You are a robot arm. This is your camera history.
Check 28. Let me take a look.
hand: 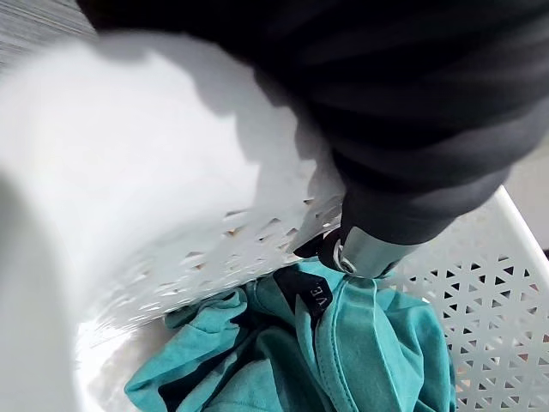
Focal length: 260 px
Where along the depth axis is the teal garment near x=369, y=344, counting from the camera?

14.0 centimeters

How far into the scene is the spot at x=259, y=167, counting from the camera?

6.1 centimeters

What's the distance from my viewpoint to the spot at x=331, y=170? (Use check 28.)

7.4 centimeters

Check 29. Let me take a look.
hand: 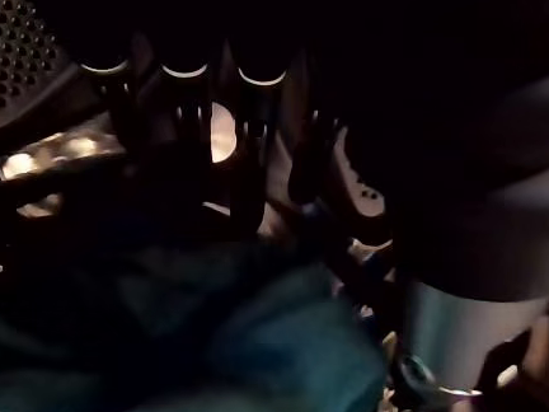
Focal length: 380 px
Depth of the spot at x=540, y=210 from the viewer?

9.1 centimeters

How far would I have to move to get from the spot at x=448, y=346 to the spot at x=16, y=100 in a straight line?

46.3 centimeters

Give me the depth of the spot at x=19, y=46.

40.4 centimeters

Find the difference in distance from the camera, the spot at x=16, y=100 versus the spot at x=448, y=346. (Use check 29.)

28.2 centimeters

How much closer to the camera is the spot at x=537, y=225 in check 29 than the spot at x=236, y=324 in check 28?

7.6 centimeters

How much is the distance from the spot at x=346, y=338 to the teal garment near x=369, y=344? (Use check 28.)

1.2 centimeters

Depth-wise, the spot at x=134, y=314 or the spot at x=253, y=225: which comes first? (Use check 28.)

The spot at x=253, y=225

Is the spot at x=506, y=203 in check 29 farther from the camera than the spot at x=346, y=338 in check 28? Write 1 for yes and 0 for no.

0

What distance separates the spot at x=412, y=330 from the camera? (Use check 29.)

12.4 centimeters

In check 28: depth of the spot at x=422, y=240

8.5 centimeters

